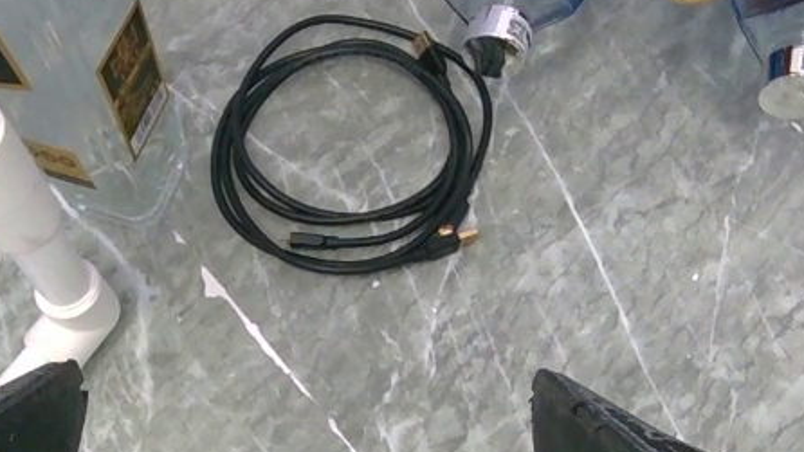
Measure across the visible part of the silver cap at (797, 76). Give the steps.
Physical span ≈ 3.6 cm
Opposite edges: (797, 45), (797, 117)
Span in pixels = 117 - 45 = 72 px
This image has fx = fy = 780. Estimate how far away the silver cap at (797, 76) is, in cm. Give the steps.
Depth = focal length * physical span / span in pixels = 780 * 3.6 / 72 = 39.0 cm
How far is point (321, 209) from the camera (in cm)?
45.2
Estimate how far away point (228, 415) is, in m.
0.411
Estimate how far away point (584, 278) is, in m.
0.437
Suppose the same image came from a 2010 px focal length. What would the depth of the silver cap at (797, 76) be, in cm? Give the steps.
Depth = focal length * physical span / span in pixels = 2010 * 3.6 / 72 = 100.5 cm
